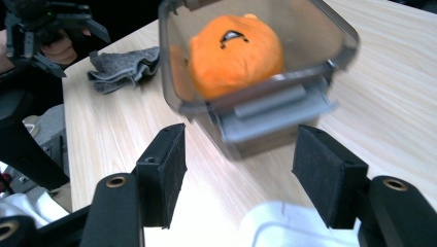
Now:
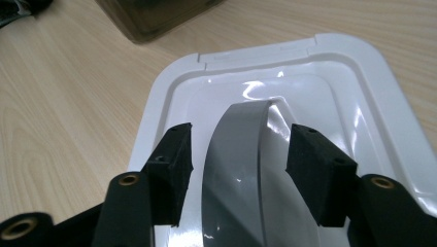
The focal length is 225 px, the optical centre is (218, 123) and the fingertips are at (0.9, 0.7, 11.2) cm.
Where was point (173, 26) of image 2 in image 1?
[260, 151]
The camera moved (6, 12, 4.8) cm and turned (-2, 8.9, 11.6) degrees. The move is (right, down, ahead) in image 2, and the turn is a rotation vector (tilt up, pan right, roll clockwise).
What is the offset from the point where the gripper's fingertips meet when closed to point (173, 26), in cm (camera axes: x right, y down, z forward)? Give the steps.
In image 1: (260, 151)
Lens distortion: small
Without the rotation = (260, 151) rotated by (2, -8.9, -11.6) degrees = (229, 137)
Disparity in y = 137 - 26 = 111 px
Pixels from centre = 137 - 123 = 14 px
Depth = (focal length × move down - pixels from centre × move ahead) / disparity = (225 × 12 - 14 × 4.8) / 111 = (2700 - 67.2) / 111 = 2632.8 / 111 = 23.7 cm
Right of the camera = (x - centre x) × depth / focal length = (173 - 218) × 23.7 / 225 = -4.7 cm
Down from the camera = (y - centre y) × depth / focal length = (26 - 123) × 23.7 / 225 = -10.2 cm
Offset = (right, down, depth) - fingertips = (-4.7, -10.2, 23.7) - (0.9, 0.7, 11.2) = (-5.6, -10.9, 12.5) cm
Would the fingertips close on that exact spot? no
